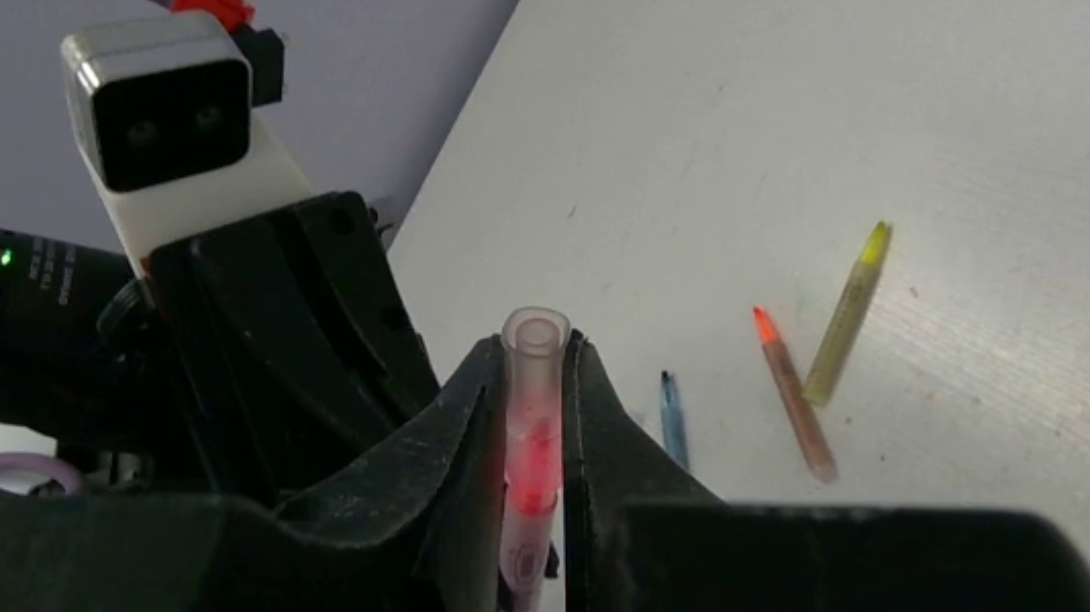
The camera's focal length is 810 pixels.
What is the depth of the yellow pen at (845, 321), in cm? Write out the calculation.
True span ≈ 10.8 cm
Endpoints: (812, 403), (887, 222)
Span in the image = √((887 − 812)² + (403 − 222)²) = 196 px
Depth = focal length × true span ÷ span in the image = 810 × 10.8 ÷ 196 = 44.6 cm
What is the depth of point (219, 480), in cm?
22.0
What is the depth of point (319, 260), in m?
0.23
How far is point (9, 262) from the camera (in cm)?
26.7
